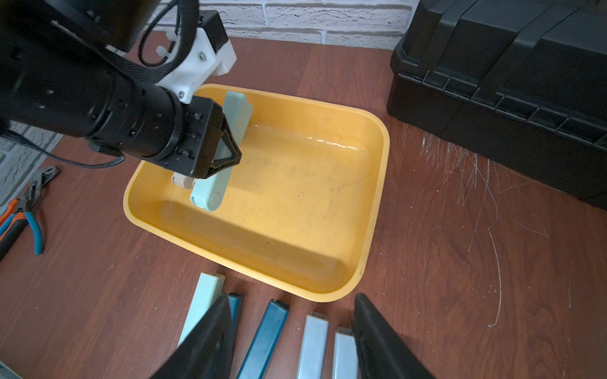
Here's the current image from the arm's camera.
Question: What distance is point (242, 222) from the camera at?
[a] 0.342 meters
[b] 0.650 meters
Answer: [a]

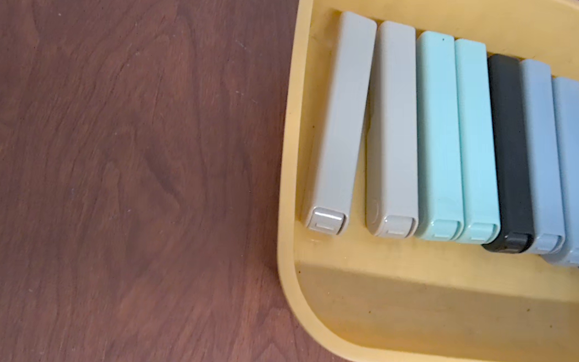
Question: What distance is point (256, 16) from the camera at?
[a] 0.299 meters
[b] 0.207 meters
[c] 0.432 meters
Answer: [a]

